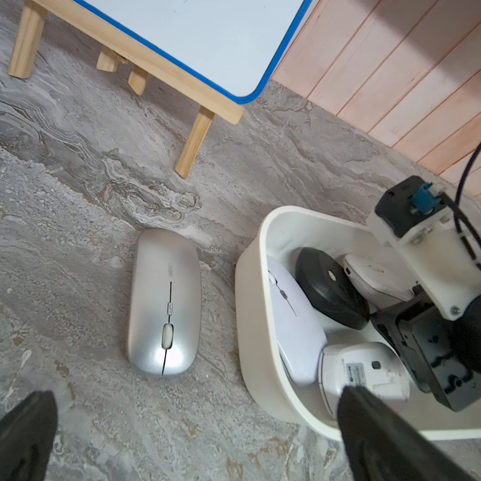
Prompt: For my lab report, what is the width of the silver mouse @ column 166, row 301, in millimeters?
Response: Maybe 54 millimeters.

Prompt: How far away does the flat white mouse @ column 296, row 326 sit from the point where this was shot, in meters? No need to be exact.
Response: I'd say 0.25 meters.

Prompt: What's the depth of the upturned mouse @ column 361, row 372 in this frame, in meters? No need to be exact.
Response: 0.24 meters, roughly.

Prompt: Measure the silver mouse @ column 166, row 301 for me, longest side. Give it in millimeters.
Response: Maybe 105 millimeters.

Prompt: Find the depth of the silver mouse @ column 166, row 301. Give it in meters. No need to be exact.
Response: Looks like 0.22 meters.

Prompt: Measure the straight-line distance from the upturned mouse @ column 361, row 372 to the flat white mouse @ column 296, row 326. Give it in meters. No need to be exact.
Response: Around 0.06 meters, point to point.

